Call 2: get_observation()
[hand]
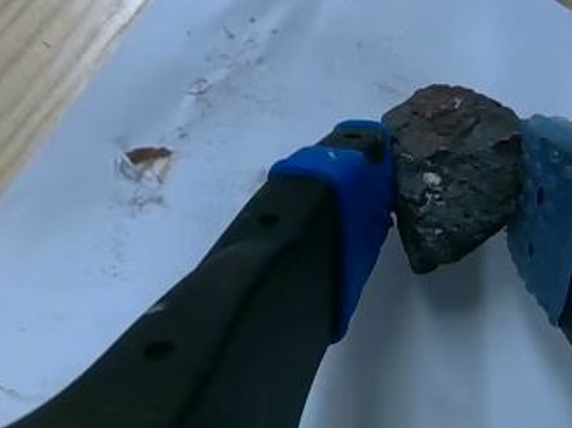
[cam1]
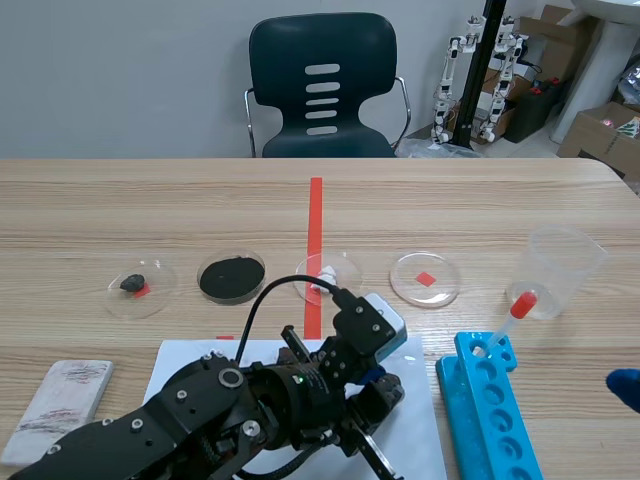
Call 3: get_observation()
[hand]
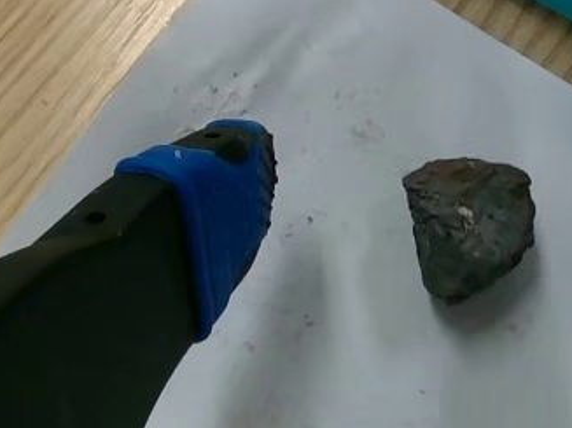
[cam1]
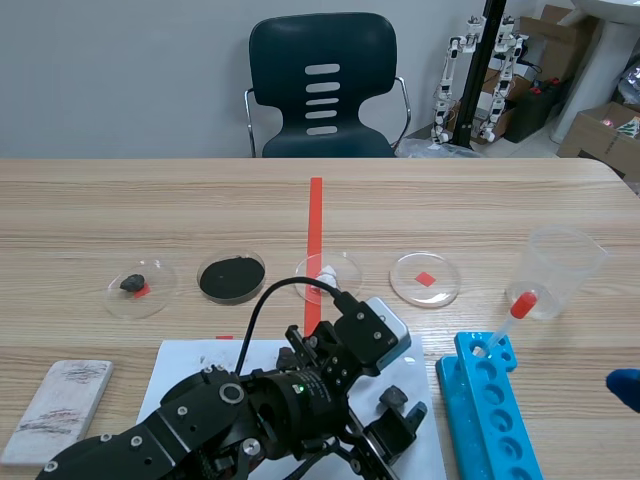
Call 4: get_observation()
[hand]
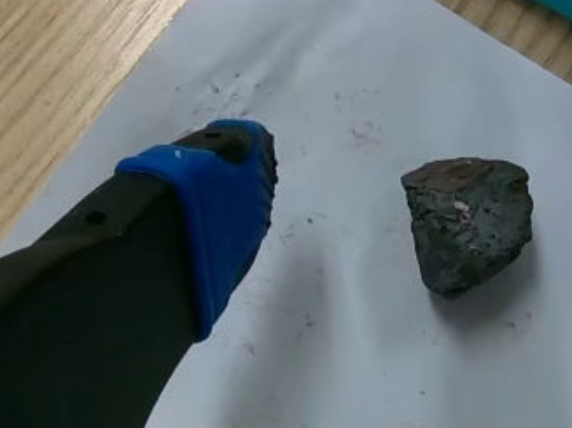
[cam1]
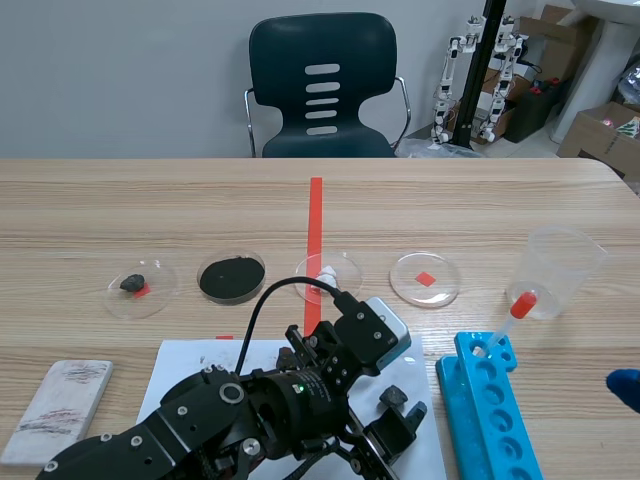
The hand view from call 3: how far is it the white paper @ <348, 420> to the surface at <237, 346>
0.024 metres

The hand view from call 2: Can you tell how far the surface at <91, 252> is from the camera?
0.130 metres

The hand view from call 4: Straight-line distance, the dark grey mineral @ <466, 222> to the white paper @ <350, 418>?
0.041 metres

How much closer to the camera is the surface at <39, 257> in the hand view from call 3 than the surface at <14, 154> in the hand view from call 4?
0.067 metres

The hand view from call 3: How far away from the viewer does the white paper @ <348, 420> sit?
0.127 metres

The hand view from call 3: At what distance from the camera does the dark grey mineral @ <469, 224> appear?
0.121 metres

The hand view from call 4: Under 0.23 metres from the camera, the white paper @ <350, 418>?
yes

